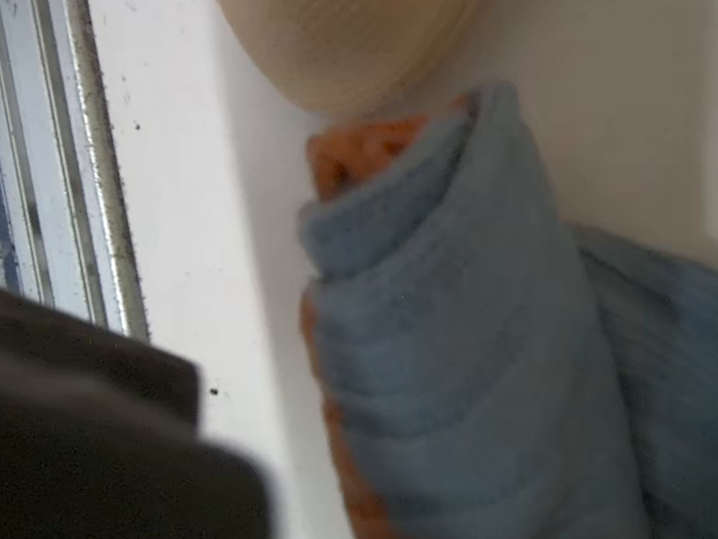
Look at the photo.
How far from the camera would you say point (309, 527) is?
140 mm

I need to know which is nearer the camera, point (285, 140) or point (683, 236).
point (683, 236)

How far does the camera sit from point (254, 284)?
143 mm

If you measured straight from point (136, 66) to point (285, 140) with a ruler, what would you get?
60 mm

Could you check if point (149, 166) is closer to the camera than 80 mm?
no

